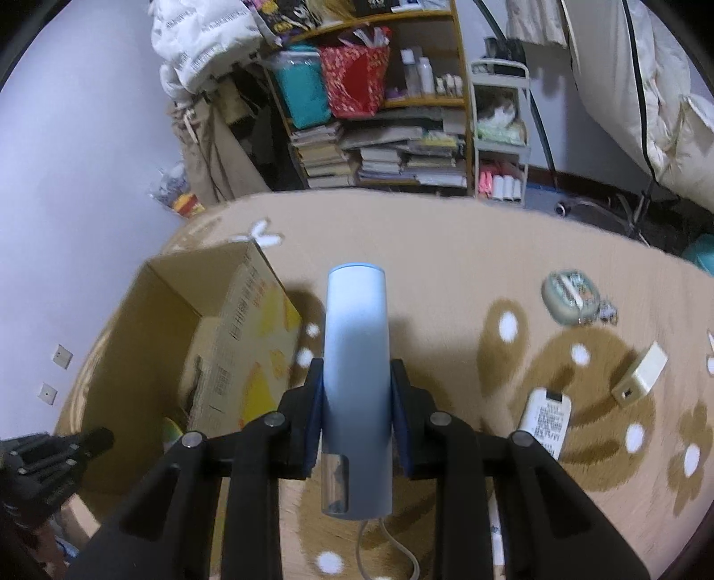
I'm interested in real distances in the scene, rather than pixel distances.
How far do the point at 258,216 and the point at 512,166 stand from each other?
976 mm

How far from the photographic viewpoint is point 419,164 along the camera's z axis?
93.8 cm

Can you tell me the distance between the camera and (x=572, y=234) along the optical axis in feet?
0.89

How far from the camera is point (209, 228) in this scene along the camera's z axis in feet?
1.55

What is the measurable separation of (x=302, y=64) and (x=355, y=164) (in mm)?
466

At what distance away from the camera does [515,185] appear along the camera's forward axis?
836mm

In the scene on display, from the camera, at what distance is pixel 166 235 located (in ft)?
3.56

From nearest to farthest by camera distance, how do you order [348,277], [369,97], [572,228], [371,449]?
[371,449] → [348,277] → [572,228] → [369,97]

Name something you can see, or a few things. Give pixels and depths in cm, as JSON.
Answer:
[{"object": "patterned rug", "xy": [446, 277], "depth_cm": 27.1}, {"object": "pale blue cylinder", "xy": [356, 353], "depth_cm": 10.7}, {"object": "cardboard box", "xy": [250, 339], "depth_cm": 18.0}]

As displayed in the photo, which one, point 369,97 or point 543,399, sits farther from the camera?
point 369,97

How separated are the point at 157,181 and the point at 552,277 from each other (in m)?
1.40

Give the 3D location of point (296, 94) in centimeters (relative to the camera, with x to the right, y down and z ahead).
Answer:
(-20.1, -69.0, 74.0)

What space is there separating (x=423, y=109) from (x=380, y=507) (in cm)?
103.3

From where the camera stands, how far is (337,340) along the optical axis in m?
0.11

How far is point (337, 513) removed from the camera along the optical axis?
0.245 ft

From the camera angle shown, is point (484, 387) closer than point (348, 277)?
No

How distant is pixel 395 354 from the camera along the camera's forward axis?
0.23 metres

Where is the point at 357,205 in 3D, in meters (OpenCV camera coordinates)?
(0.003, -0.133, 0.386)
